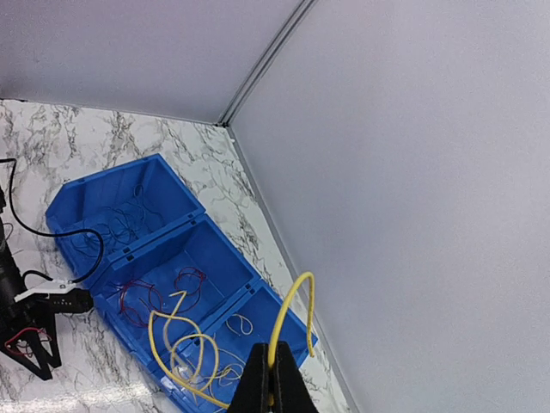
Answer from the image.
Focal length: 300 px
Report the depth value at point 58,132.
~55.3 centimeters.
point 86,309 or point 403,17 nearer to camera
Point 86,309.
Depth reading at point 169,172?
~52.7 centimeters.
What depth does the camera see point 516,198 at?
~36.5 centimeters.
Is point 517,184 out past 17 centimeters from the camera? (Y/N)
Y.
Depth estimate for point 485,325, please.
~38.6 centimeters.
